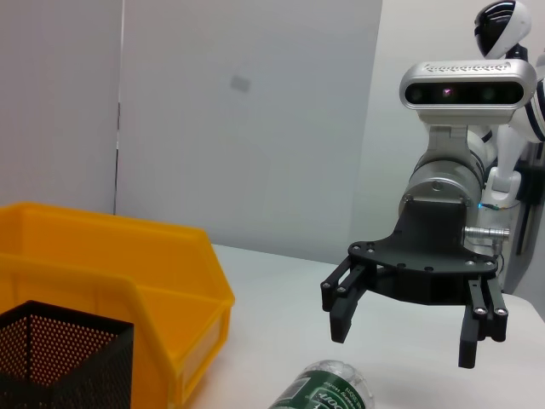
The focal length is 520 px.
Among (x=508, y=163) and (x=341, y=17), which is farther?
(x=508, y=163)

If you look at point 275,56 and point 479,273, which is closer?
point 479,273

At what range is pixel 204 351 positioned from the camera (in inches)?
15.87

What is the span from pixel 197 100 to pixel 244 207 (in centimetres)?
18.6

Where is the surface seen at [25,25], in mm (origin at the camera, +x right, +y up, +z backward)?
(-252, 189, -546)

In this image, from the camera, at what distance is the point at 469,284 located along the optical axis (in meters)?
0.32

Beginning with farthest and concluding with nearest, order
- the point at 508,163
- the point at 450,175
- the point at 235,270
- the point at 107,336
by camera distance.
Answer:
the point at 508,163 → the point at 235,270 → the point at 450,175 → the point at 107,336

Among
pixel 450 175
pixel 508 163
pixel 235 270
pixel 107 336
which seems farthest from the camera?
pixel 508 163

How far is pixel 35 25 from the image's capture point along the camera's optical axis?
56.4 centimetres

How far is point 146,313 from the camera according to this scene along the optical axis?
1.063ft

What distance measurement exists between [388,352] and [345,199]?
34.8 cm

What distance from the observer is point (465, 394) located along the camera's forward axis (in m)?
0.46

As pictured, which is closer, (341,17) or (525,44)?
(341,17)

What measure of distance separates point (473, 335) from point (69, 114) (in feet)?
1.82

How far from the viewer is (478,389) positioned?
474mm

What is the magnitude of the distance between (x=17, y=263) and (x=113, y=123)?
0.50m

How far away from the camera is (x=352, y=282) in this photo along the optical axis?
346mm

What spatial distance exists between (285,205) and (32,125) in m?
0.40

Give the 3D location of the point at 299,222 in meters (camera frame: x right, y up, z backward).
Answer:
(0.054, -0.027, -0.848)

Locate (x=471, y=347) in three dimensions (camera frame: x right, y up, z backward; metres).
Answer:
(0.115, -0.079, -0.294)

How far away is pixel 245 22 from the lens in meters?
0.78

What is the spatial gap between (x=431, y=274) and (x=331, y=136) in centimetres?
50.9

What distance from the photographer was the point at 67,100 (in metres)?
0.66
